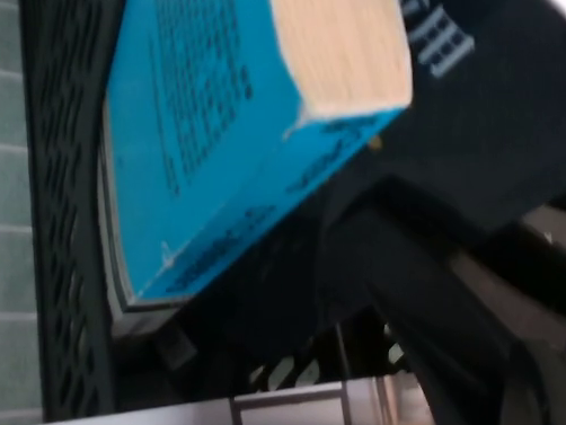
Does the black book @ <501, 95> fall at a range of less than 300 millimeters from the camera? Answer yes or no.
Yes.
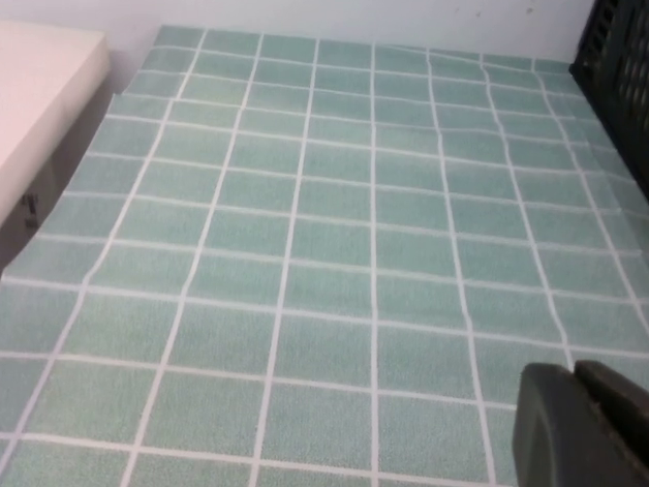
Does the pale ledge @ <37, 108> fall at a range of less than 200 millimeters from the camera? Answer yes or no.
No.
